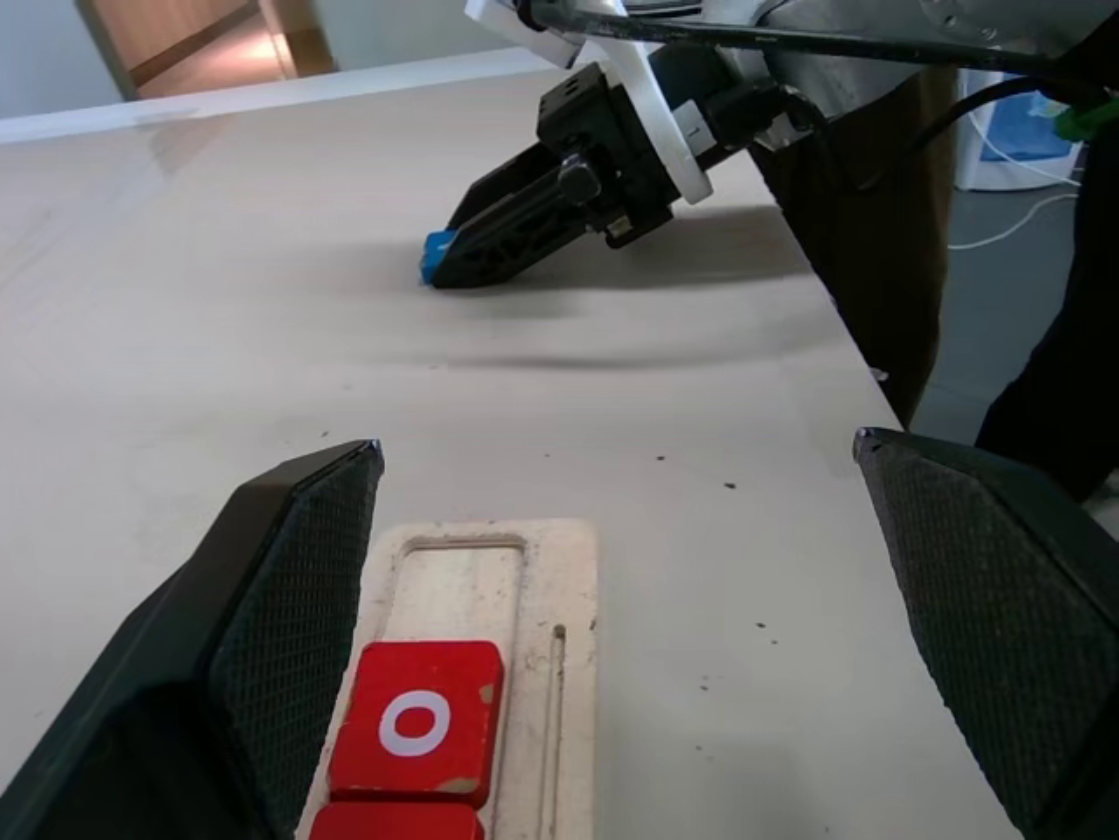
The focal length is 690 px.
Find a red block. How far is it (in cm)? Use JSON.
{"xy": [417, 734], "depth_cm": 13.3}
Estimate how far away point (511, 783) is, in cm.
12.9
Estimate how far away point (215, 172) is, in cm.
45.8
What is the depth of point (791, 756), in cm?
12.9
